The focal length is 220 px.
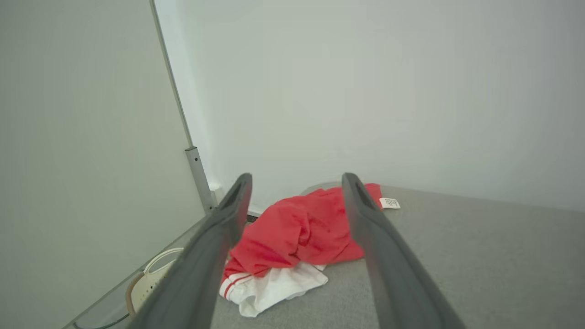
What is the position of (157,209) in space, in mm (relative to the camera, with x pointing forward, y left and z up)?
(755, 466, -124)

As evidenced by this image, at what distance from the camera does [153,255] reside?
0.747m

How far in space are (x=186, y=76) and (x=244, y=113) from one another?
278 mm

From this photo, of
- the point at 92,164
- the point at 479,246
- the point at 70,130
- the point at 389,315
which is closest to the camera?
the point at 389,315

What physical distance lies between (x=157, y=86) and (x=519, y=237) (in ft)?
3.137

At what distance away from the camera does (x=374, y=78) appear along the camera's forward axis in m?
0.549

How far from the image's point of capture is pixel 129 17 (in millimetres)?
626

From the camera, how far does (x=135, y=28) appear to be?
645mm

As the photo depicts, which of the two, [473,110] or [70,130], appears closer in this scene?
[473,110]

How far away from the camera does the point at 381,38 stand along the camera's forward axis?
1.681 ft

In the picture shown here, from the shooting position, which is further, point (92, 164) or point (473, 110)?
point (92, 164)

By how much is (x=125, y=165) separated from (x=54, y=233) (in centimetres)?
23.8

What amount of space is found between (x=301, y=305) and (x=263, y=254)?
0.077m

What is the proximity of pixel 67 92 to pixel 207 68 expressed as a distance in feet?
1.326

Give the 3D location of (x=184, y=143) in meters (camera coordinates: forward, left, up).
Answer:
(0.830, 0.407, 0.112)

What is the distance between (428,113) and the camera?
0.519 m

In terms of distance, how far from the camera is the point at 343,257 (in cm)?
28.9

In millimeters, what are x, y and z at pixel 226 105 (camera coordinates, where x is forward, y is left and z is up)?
(799, 240, 247)

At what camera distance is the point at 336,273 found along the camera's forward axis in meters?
0.286

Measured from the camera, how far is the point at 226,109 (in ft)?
2.640

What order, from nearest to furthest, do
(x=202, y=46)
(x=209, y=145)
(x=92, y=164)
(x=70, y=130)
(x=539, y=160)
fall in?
(x=539, y=160), (x=70, y=130), (x=92, y=164), (x=202, y=46), (x=209, y=145)

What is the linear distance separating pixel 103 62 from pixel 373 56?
718 millimetres
